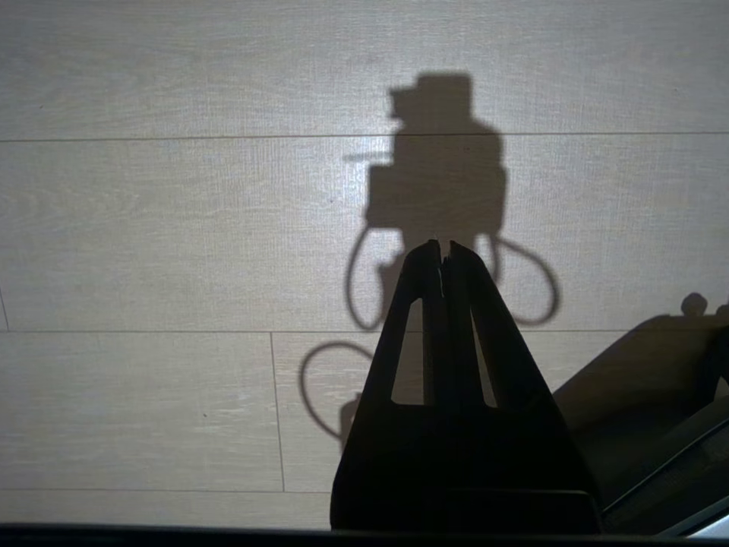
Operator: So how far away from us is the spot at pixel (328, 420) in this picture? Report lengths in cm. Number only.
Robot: 54.6
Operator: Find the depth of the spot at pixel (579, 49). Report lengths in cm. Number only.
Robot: 43.6
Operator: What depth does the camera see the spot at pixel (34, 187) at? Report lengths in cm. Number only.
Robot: 51.5
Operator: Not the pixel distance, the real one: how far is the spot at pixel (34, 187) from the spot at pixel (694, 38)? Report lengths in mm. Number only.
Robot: 645
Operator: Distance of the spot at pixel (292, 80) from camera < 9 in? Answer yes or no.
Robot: No
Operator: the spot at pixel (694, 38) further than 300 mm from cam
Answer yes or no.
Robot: Yes
